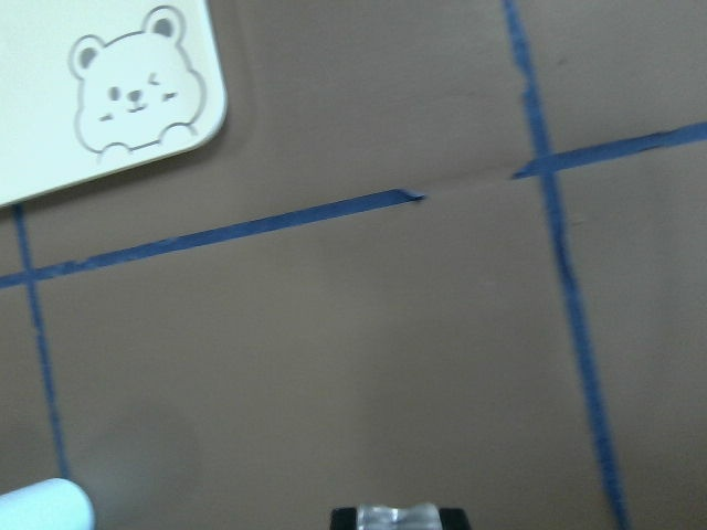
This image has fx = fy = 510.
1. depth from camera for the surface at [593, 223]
29.1 cm
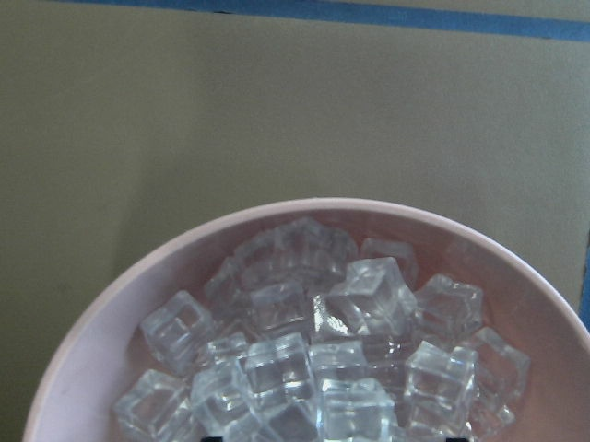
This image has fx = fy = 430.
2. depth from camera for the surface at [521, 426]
18.5 cm
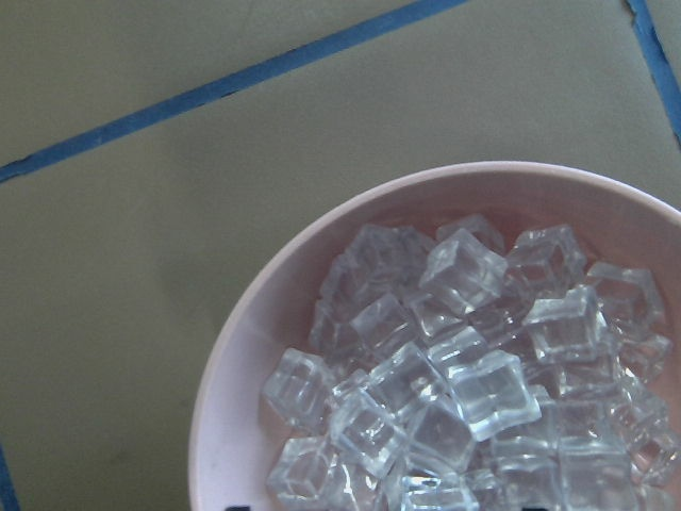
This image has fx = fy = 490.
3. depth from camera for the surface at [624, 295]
18.9 cm
